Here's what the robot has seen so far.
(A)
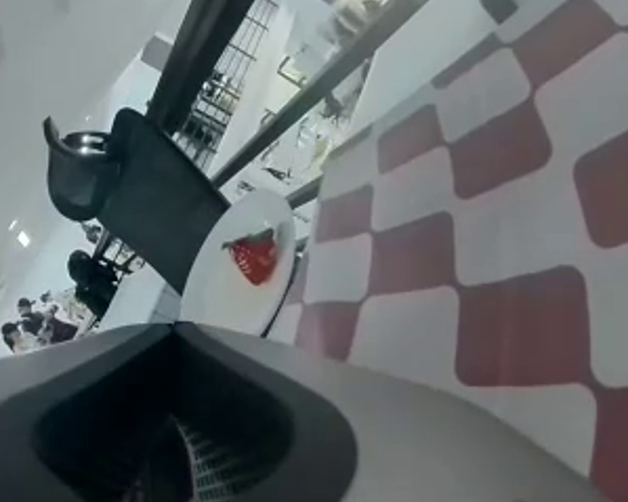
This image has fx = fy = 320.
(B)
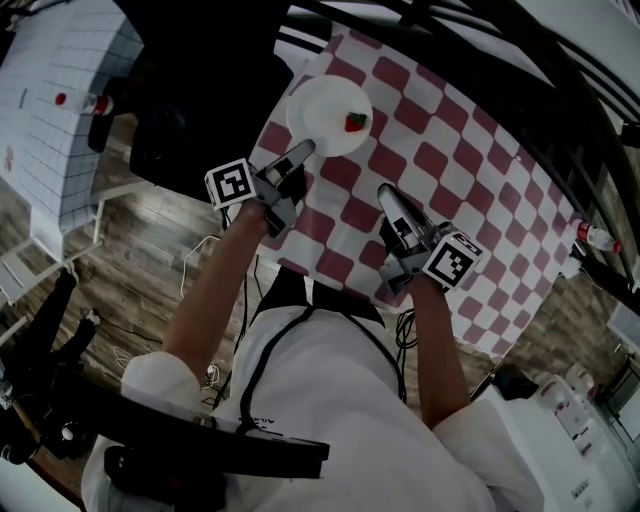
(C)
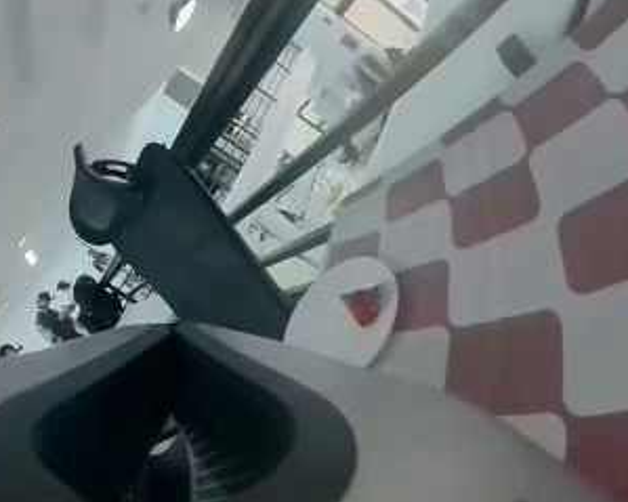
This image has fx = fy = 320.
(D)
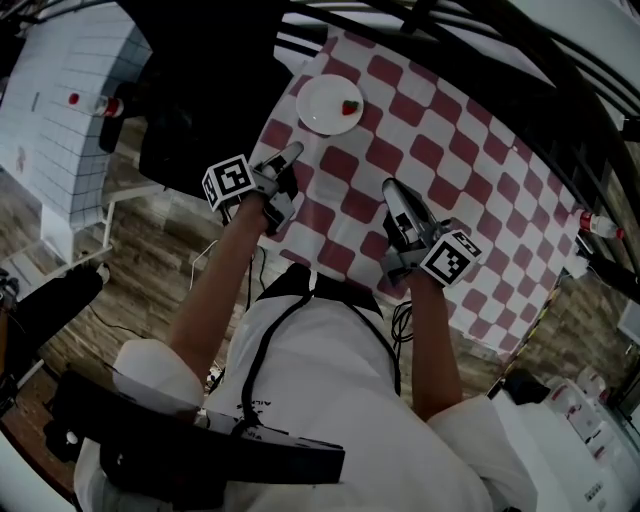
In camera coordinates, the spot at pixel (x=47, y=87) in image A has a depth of 2.99 metres.
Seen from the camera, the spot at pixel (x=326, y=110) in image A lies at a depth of 4.64 metres.
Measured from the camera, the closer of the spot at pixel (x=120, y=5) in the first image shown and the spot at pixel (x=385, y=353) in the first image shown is the spot at pixel (x=385, y=353) in the first image shown.
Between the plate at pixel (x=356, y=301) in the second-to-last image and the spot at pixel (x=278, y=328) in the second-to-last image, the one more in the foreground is the plate at pixel (x=356, y=301) in the second-to-last image.
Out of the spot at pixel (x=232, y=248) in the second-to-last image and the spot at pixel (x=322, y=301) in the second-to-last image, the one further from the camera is the spot at pixel (x=232, y=248) in the second-to-last image.
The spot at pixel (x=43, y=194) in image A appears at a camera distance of 3.62 metres.
